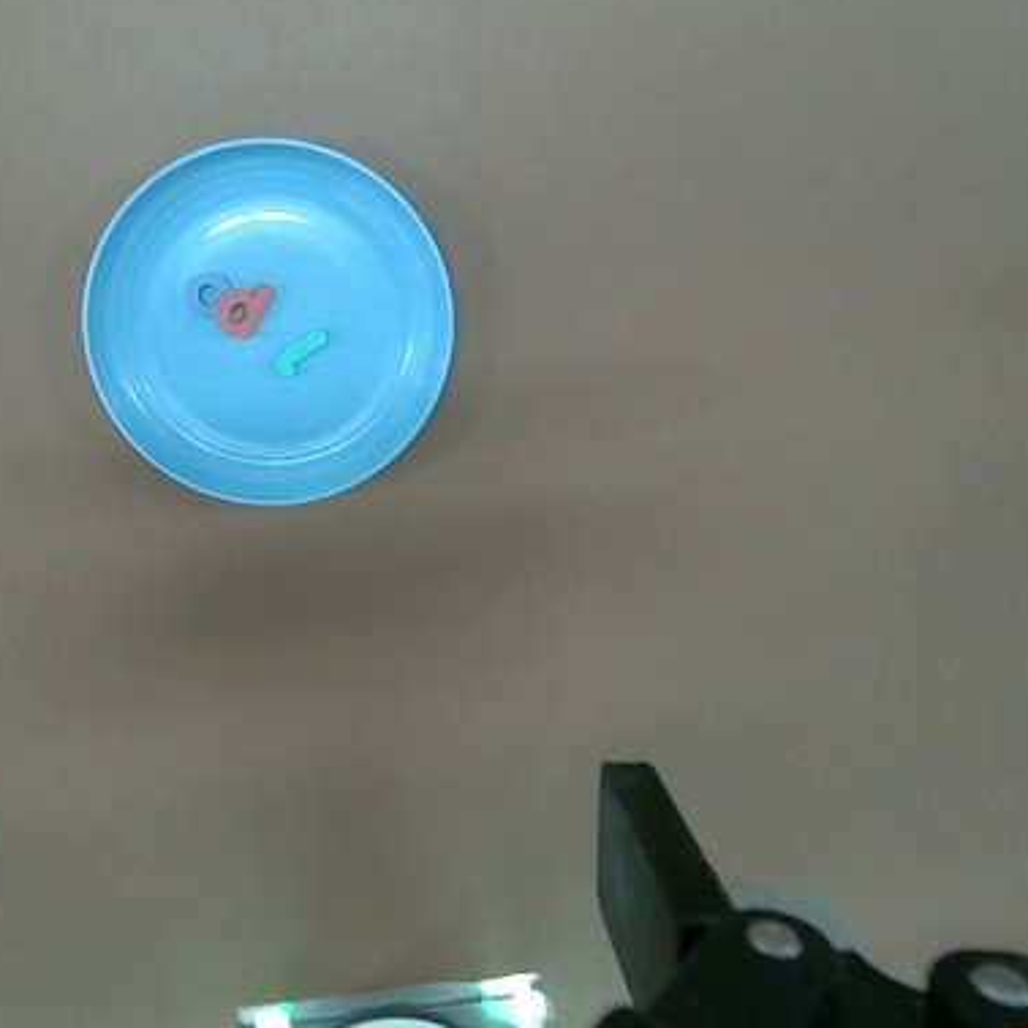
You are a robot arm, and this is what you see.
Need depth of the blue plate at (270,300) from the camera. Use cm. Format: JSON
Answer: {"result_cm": 58.0}
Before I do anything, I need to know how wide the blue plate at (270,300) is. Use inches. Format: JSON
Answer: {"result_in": 7.8}
